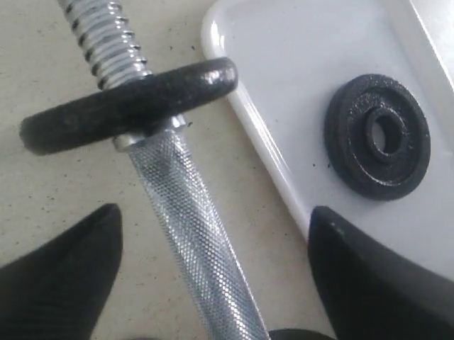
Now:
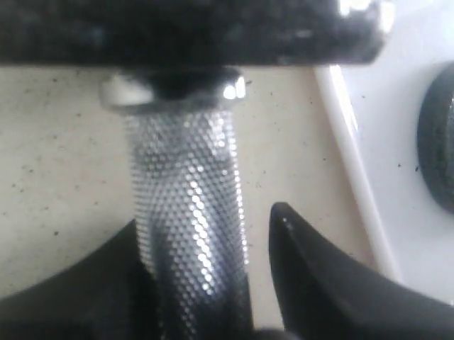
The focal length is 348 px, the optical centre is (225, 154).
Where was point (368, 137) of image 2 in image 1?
[284, 147]
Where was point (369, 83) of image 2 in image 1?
[279, 111]
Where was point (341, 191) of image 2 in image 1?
[270, 186]
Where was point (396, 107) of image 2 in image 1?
[303, 124]
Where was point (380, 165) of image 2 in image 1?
[297, 165]
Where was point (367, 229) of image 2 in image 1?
[294, 210]
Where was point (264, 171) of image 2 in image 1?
[210, 179]
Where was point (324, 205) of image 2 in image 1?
[258, 197]
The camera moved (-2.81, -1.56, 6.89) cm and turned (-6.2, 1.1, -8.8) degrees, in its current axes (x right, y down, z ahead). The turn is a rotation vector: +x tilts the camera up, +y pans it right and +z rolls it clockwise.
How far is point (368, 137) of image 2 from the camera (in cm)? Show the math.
In image 1: (284, 147)
Lens distortion: small
Corrected for the turn = (284, 147) rotated by (6.2, -1.1, 8.8) degrees = (281, 118)
Parallax in x = 281 - 368 = -87 px
Pixels from centre = 281 - 225 = 56 px
Depth = (focal length × move right - pixels from centre × move ahead) / parallax = (348 × (-2.81) - 56 × 6.89) / (-87) = (-977.88 - 385.84) / (-87) = -1363.72 / (-87) = 15.7 cm
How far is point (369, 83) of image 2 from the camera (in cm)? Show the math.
In image 1: (279, 111)
Lens distortion: small
Corrected for the turn = (279, 111) rotated by (6.2, -1.1, 8.8) degrees = (282, 81)
Parallax in x = 282 - 369 = -87 px
Pixels from centre = 282 - 225 = 57 px
Depth = (focal length × move right - pixels from centre × move ahead) / parallax = (348 × (-2.81) - 57 × 6.89) / (-87) = (-977.88 - 392.73) / (-87) = -1370.61 / (-87) = 15.8 cm
